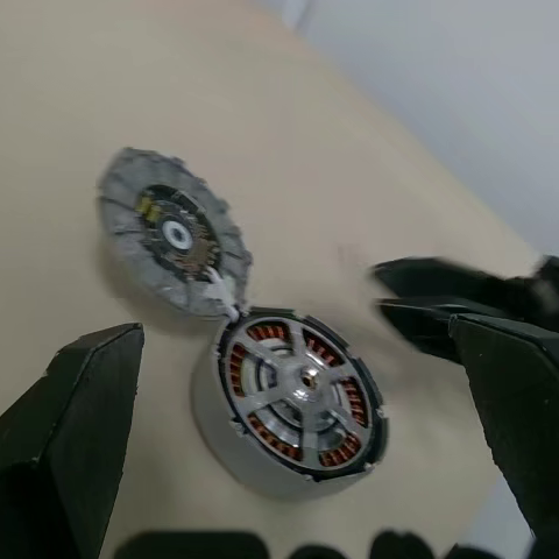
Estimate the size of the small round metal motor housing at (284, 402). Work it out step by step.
True size ≈ 8.3 cm
Edges: (238, 320), (335, 492)
Apparent size = sqrt((335 - 238)^2 + (492 - 320)^2) = 197 px
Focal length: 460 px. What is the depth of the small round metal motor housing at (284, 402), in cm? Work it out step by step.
Depth = focal length * true size / apparent size = 460 * 8.3 / 197 = 19.4 cm
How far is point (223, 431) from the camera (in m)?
0.185
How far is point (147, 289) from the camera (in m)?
0.185
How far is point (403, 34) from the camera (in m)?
0.865
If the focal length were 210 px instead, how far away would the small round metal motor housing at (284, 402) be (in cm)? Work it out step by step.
Depth = focal length * true size / apparent size = 210 * 8.3 / 197 = 8.8 cm
